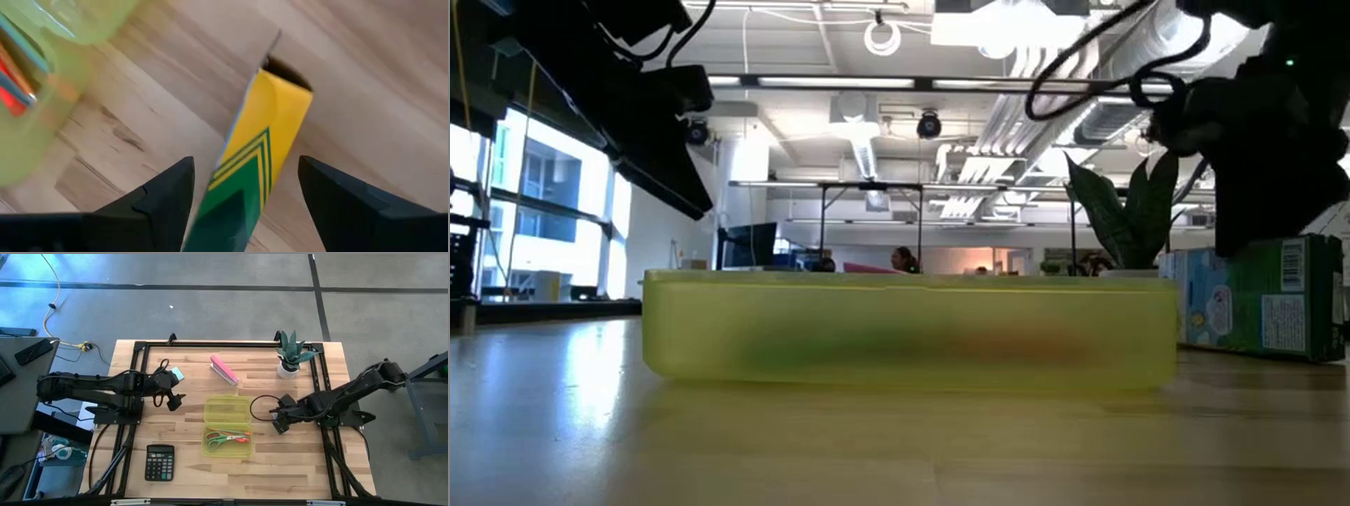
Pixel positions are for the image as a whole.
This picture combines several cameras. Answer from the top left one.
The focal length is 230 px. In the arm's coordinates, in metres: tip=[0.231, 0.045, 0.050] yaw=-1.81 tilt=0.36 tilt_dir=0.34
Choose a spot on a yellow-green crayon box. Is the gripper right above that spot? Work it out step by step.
Yellow-green crayon box: pixel (269, 133)
Going straight down, the gripper lands at: (250, 165)
Error right in the image ≈ 0.009 m
Error up in the image ≈ 0.017 m
Image right, in the arm's axes = (cos(yaw), sin(yaw)) = (cos(-1.81), sin(-1.81)) = (-0.237, -0.972)
Image up, in the arm's axes = (-sin(yaw), cos(yaw)) = (0.972, -0.237)
Move = error right × image right + error up × image up = 0.009 × (-0.237, -0.972) + 0.017 × (0.972, -0.237) = (0.014, -0.013) m
Goal = tip + move = (0.231, 0.045) + (0.014, -0.013) = (0.245, 0.032) m
Length of the move = √(0.014² + (-0.013)²) = 0.019 m
Lined up (within 0.02 m)? 0.019 < 0.02, so yes
